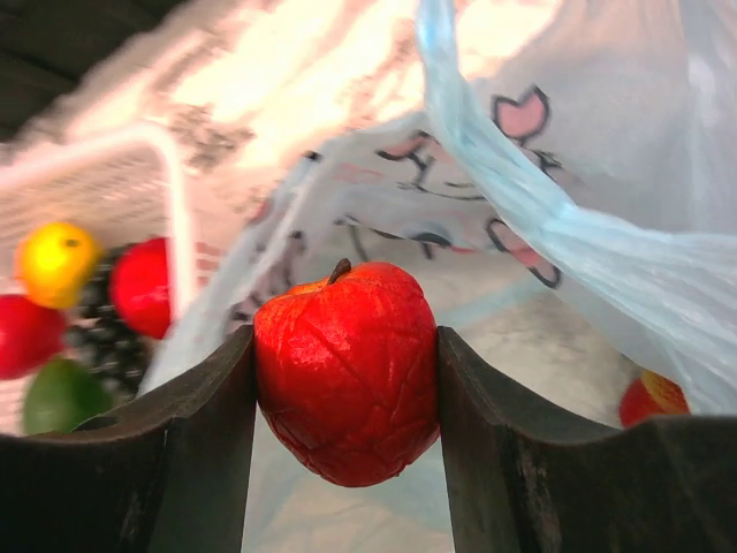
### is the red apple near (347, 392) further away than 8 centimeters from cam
Yes

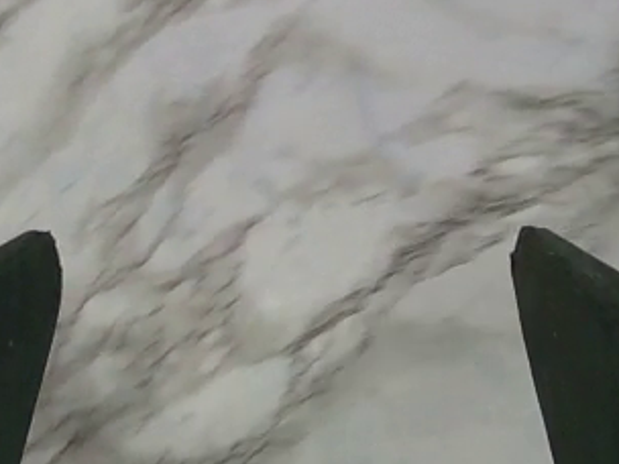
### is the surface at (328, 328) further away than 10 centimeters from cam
Yes

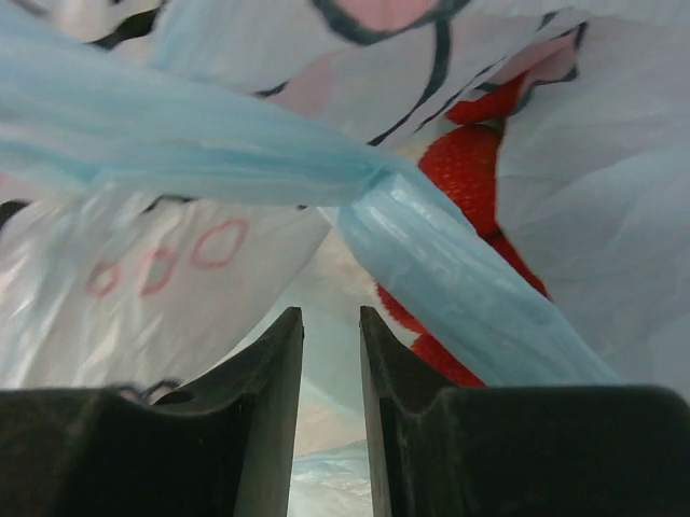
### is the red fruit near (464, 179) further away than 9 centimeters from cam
Yes

